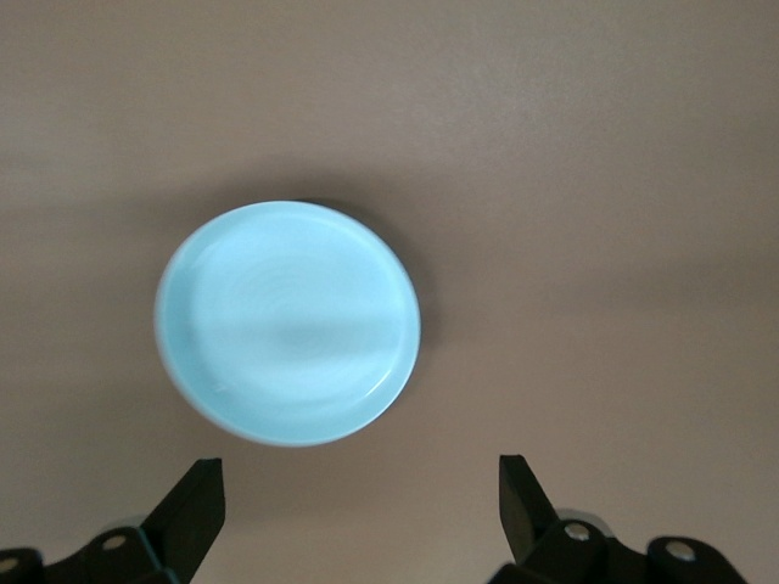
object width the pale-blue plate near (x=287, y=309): 7 inches
